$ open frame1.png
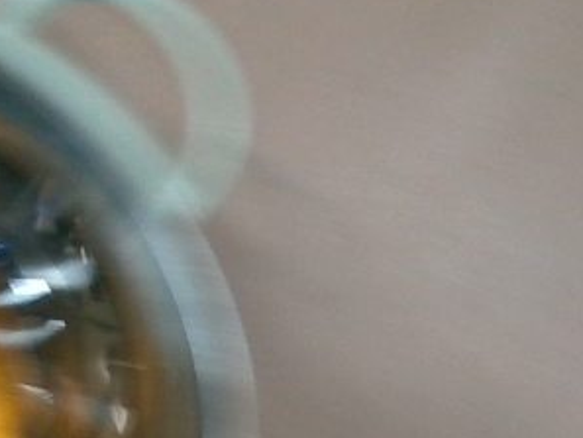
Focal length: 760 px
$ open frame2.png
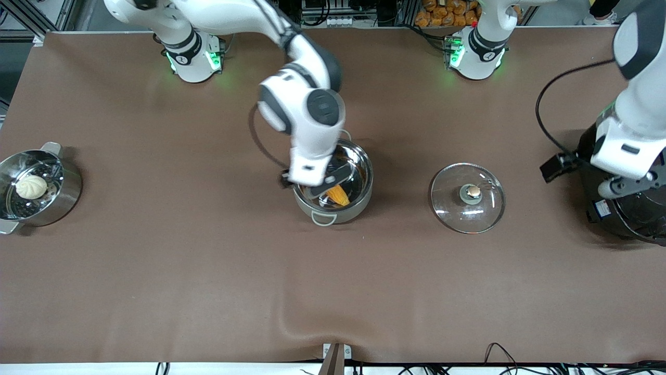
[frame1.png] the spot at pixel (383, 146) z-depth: 341 millimetres
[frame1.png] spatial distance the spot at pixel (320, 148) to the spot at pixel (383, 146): 28 millimetres
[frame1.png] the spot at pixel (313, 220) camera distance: 338 millimetres
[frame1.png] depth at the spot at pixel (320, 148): 336 millimetres
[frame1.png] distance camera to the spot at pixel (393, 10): 338 millimetres
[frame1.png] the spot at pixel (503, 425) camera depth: 368 millimetres
